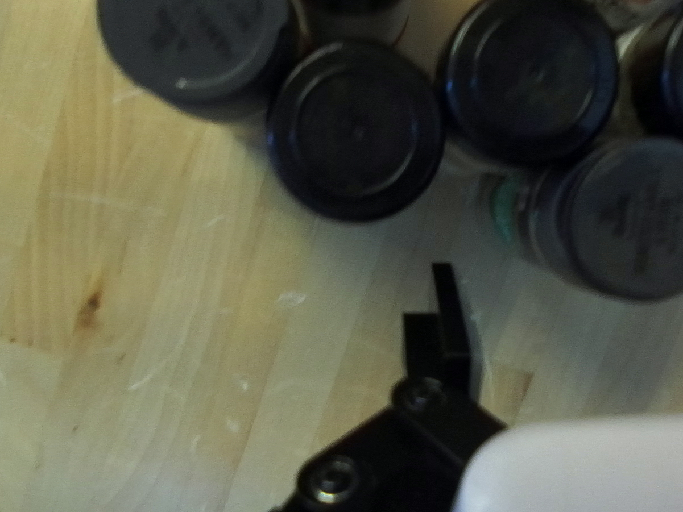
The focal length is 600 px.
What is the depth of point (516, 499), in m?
0.07
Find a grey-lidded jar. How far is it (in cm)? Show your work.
Pixel: (648, 221)
Opposite edges: (599, 291), (645, 138)
Span in the image = sqrt((645 - 599)^2 + (291 - 138)^2) = 160 px
Real span ≈ 3.9 cm
Depth = focal length * real span / span in the image = 600 * 3.9 / 160 = 14.6 cm
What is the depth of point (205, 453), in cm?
26.7
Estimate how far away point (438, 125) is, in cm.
14.9
